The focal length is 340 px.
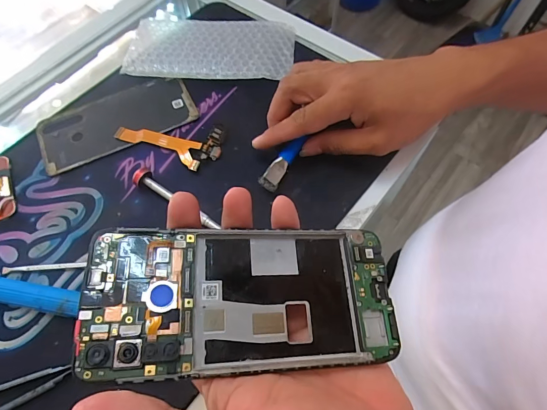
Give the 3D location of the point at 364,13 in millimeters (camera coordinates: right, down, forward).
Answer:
(512, -1072, 1932)

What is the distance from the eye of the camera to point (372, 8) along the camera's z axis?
1.96 meters

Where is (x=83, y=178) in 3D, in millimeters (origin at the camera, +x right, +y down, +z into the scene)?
(-178, -25, 324)

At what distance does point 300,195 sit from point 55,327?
221 mm

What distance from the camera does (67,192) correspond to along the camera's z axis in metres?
0.32

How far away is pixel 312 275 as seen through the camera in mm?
187

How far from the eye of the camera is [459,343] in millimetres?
234

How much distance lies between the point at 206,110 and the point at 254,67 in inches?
2.68

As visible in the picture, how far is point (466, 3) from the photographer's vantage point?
1.81 metres

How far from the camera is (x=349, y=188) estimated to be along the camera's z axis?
0.31m

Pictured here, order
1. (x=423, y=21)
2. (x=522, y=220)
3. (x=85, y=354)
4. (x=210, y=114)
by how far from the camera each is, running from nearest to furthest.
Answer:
(x=85, y=354) → (x=522, y=220) → (x=210, y=114) → (x=423, y=21)

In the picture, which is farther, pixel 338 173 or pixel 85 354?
pixel 338 173

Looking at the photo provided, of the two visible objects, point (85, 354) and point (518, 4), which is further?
point (518, 4)

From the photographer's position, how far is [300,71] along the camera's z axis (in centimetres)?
29.4

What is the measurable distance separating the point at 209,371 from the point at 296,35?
363 millimetres

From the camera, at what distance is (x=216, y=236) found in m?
0.18

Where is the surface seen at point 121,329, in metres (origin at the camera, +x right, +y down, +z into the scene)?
(-0.068, 0.056, 0.154)

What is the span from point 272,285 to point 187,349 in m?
0.05

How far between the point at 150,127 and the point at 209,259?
217 mm

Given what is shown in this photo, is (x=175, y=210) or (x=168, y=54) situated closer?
(x=175, y=210)

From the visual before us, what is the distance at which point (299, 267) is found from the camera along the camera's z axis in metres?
0.19

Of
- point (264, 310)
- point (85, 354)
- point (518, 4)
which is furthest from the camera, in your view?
point (518, 4)

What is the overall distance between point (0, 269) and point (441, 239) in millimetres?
374
